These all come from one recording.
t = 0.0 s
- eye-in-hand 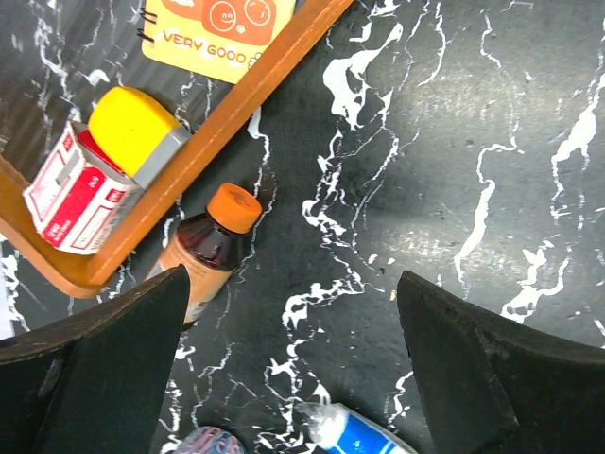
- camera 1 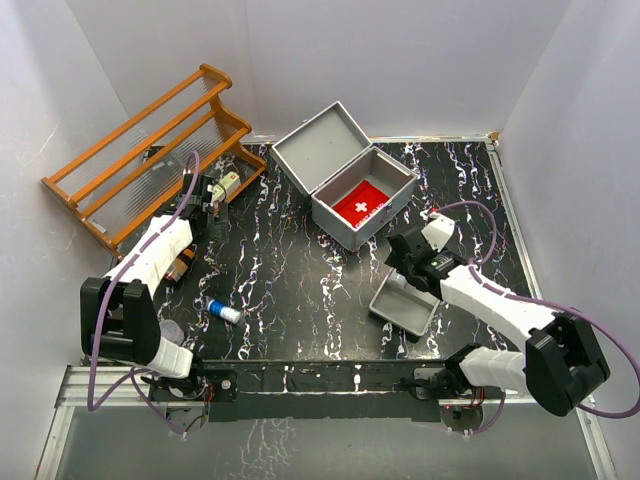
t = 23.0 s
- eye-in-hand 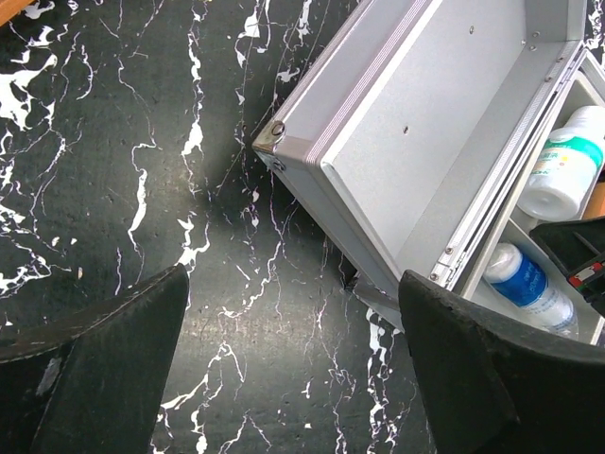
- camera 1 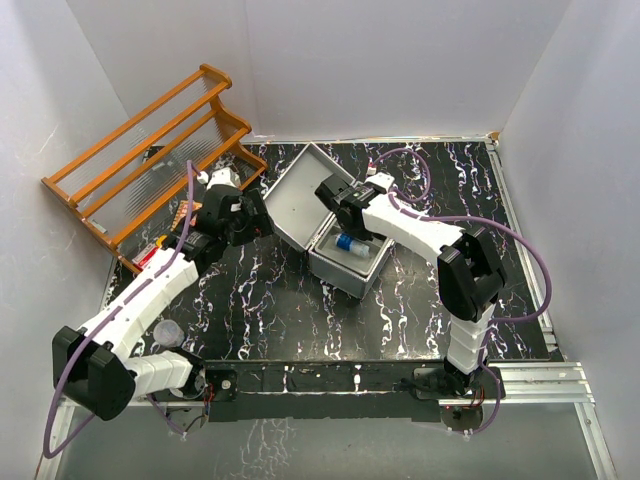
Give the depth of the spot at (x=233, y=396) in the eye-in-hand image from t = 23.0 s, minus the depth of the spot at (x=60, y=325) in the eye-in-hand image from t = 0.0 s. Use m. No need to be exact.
0.23
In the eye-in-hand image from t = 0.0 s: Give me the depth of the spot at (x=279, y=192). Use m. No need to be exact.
0.24
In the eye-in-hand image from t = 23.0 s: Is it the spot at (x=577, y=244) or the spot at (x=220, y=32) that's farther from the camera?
spot at (x=220, y=32)
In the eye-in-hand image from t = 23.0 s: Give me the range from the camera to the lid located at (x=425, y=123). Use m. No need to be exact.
0.25
